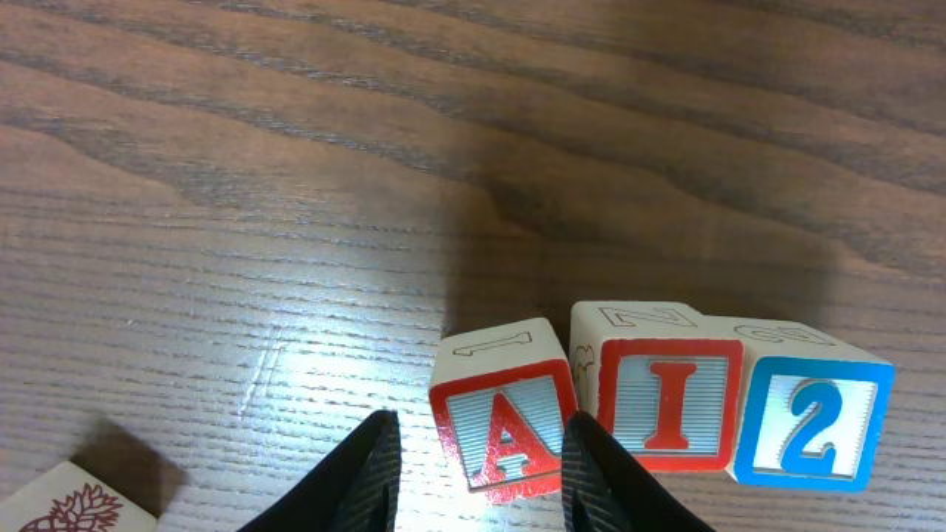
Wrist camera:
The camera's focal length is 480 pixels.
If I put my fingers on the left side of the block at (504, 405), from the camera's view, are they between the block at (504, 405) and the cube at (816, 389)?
No
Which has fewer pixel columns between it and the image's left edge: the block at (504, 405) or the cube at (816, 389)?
The block
